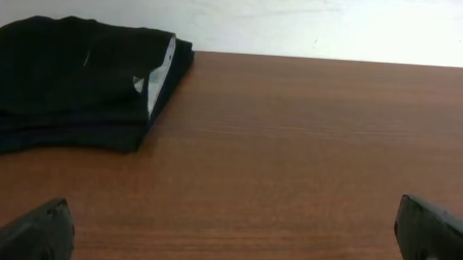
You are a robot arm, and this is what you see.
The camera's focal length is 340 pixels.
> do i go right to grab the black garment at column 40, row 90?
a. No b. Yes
a.
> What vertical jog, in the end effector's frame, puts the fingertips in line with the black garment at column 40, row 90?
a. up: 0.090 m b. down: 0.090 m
b.
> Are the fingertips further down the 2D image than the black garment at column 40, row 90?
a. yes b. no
a.
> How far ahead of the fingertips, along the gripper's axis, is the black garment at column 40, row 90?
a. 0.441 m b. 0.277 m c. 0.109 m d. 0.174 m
b.
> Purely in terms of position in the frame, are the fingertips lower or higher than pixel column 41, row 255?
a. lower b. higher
b.
